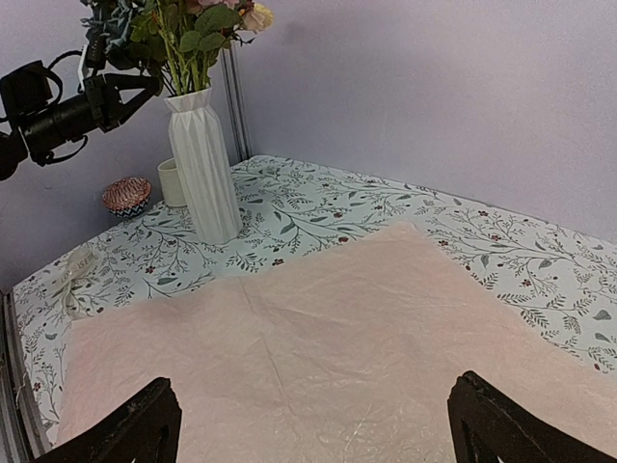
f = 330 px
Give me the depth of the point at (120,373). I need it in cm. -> 29.8 centimeters
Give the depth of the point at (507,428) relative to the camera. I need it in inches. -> 2.4 inches
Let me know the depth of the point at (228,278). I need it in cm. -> 43.7 centimeters
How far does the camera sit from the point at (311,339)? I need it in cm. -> 33.5 centimeters
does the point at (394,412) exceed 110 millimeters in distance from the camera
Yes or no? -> yes
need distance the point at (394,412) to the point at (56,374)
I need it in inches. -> 15.4 inches
